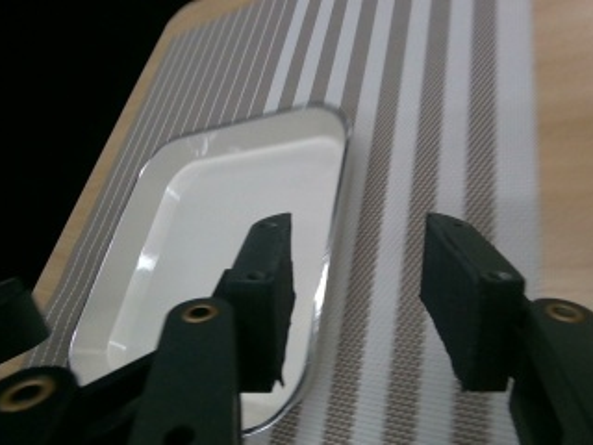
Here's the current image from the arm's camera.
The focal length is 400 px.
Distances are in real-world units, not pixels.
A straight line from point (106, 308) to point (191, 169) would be 0.098 m long.
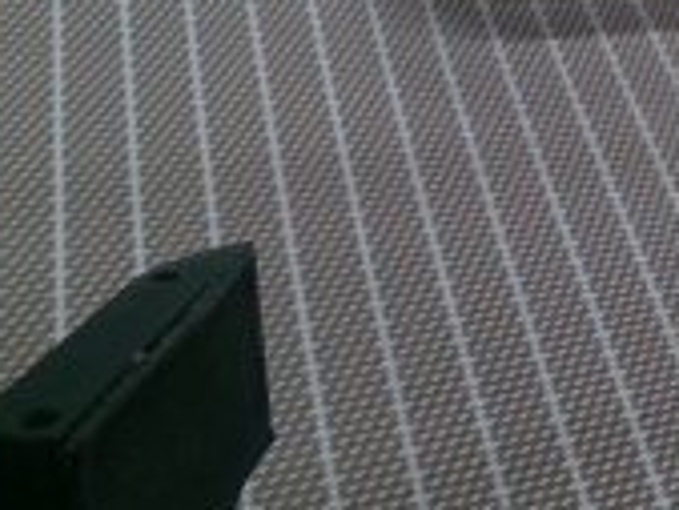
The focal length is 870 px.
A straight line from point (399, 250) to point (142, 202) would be 0.047 m long.
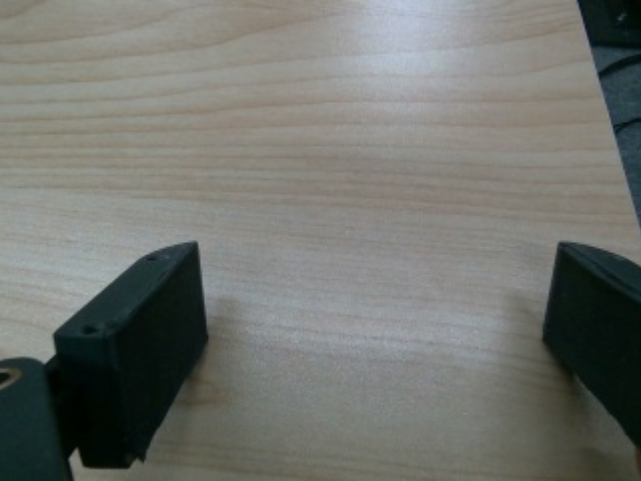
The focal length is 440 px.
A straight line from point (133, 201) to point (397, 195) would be 0.073 m long.
